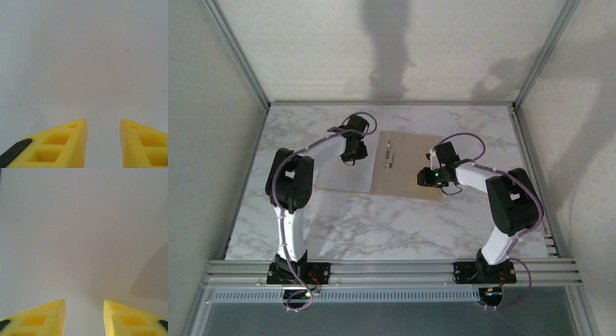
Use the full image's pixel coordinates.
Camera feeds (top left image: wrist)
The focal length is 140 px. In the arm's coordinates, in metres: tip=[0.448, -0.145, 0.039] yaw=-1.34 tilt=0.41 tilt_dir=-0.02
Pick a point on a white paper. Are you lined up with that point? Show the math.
White paper: pixel (95, 63)
Spot straight below the gripper: (101, 114)
Gap right in the image ~ -0.004 m
Gap up in the image ~ 0.044 m
Image right, in the arm's axes = (cos(yaw), sin(yaw)) = (cos(-1.34), sin(-1.34)) = (0.229, -0.973)
Image up, in the arm's axes = (-sin(yaw), cos(yaw)) = (0.973, 0.229)
Move = gap right * image right + gap up * image up = -0.004 * (0.229, -0.973) + 0.044 * (0.973, 0.229) = (0.042, 0.014) m
Goal = tip + move = (0.448, -0.145) + (0.042, 0.014) = (0.490, -0.131) m
Distance to move = sqrt(0.042**2 + 0.014**2) = 0.044 m
Lined up (within 0.02 m)? 0.044 >= 0.02, so no
